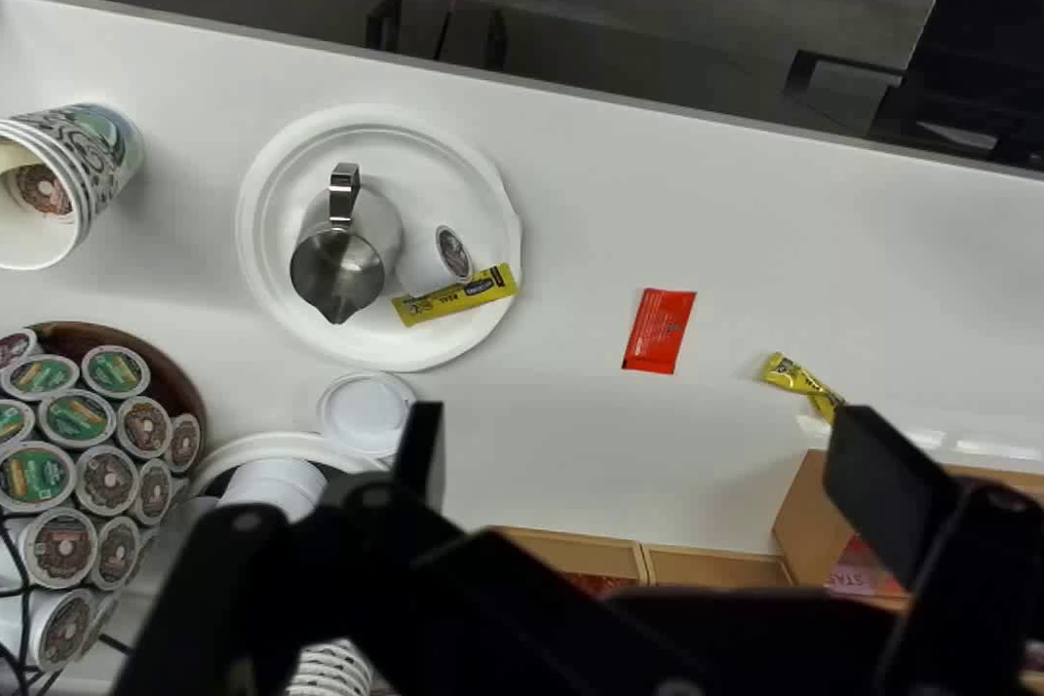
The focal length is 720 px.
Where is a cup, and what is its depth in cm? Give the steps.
Position in the image: (437, 265)
Endpoints: (399, 280), (464, 247)
Apparent span = √((464 - 399)² + (280 - 247)²) = 73 px
Actual span ≈ 5.8 cm
Distance from the camera = focal length × actual span / apparent span = 720 × 5.8 / 73 = 57.2 cm
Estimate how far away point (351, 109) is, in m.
0.514
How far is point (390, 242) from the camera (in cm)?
51.9
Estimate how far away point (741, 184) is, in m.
0.565
